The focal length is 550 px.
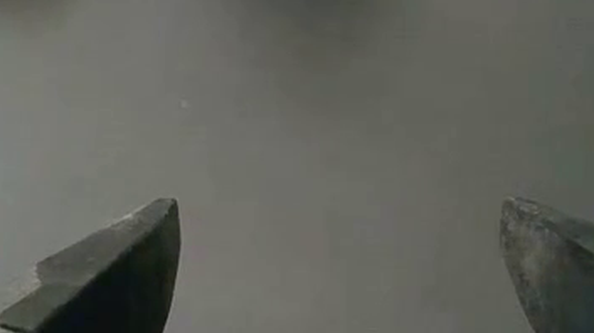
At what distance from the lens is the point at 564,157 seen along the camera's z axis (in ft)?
0.721

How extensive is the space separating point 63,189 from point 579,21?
0.252 metres

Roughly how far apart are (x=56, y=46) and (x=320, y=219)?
18.1cm

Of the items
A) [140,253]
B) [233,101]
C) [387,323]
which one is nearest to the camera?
[140,253]

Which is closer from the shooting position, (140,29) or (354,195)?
(354,195)

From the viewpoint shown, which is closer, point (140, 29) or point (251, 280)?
point (251, 280)

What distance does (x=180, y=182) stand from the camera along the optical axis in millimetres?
235

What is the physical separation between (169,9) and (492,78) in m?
0.174

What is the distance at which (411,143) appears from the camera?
232 millimetres

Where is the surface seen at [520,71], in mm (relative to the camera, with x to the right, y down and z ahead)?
(101, -43, 245)

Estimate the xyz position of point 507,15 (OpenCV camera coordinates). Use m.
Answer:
(0.103, -0.074, 0.265)

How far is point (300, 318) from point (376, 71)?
12.0cm

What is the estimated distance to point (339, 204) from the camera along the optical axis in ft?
0.723

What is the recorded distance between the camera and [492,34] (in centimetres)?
25.9

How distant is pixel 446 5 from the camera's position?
0.273 m

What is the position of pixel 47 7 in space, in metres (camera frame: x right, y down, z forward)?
(-0.146, -0.093, 0.311)

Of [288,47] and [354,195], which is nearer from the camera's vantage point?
[354,195]

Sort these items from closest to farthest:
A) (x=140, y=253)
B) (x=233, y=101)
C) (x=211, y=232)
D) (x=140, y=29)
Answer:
(x=140, y=253) → (x=211, y=232) → (x=233, y=101) → (x=140, y=29)

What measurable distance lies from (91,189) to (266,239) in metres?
0.084

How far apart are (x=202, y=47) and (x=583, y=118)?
0.592 ft

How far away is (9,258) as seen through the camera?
0.225 metres

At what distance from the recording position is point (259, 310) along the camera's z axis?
0.660 feet

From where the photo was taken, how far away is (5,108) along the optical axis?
10.67 inches
